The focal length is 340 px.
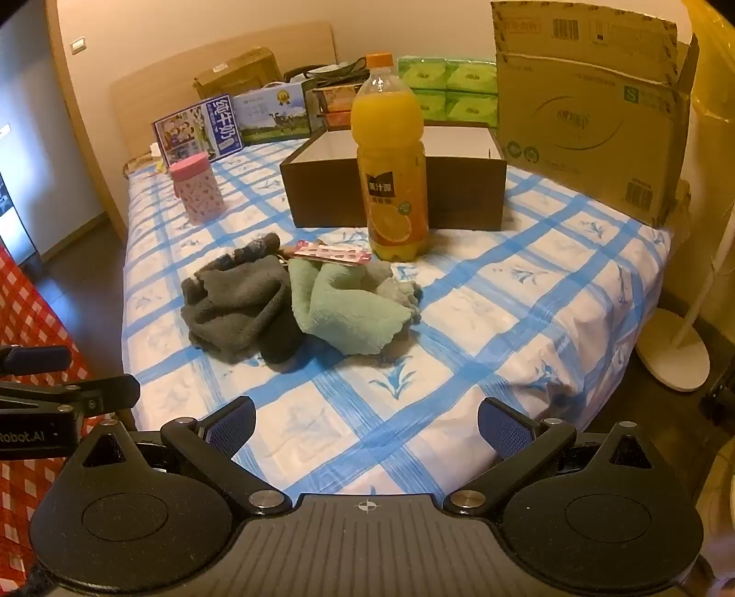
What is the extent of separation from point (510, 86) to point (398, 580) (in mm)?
812

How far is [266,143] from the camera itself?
3.521 feet

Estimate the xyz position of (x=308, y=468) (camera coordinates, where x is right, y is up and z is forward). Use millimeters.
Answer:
(-50, -127, 269)

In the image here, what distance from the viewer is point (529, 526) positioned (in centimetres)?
4.6

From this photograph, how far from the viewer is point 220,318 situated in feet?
1.224

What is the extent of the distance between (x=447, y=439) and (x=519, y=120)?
26.76 inches

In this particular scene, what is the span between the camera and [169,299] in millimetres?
473

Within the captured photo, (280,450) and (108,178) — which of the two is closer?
(280,450)

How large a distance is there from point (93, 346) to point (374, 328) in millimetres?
1680

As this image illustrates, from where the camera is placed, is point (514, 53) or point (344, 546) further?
point (514, 53)

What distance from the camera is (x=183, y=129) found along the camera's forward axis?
2.954 ft

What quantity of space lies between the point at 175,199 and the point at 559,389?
3.170 ft

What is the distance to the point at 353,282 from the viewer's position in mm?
369

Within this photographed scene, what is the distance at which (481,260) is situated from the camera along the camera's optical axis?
17.71 inches

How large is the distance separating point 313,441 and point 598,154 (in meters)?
0.677

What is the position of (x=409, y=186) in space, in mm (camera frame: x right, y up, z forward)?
(52, 161, 398)

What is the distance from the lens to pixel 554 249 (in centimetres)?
45.2

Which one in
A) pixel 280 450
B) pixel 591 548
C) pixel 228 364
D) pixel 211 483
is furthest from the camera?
pixel 228 364

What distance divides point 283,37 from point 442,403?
2142 millimetres

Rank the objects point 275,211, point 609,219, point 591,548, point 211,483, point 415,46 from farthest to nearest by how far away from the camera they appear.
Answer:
point 415,46
point 275,211
point 609,219
point 211,483
point 591,548

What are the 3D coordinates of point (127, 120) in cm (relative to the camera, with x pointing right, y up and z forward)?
(-125.7, 103.9, 125.2)

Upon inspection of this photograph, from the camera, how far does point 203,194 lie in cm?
61.7

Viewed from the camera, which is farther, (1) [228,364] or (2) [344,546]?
(1) [228,364]
